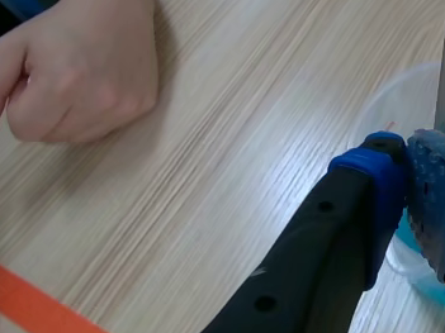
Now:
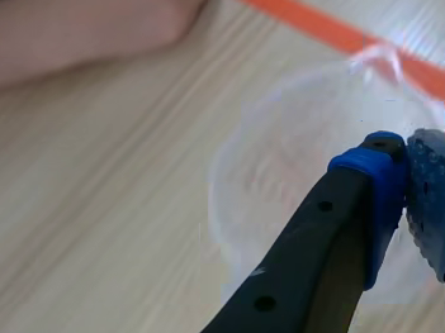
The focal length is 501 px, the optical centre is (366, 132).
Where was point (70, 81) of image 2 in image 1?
out of view
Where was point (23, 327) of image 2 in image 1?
out of view
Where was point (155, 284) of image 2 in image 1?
out of view
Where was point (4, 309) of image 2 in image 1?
out of view
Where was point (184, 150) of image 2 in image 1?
out of view
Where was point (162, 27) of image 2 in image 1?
out of view
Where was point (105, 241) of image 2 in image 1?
out of view
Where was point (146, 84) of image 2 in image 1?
out of view
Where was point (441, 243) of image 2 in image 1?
on the gripper
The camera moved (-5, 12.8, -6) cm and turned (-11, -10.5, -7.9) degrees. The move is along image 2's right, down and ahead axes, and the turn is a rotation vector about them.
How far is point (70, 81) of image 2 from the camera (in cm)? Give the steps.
Match in image 1: out of view, so can't triangulate
Depth by eye ~ 38.1 cm
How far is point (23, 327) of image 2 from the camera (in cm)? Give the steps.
Match in image 1: out of view, so can't triangulate
Depth by eye ~ 28.7 cm
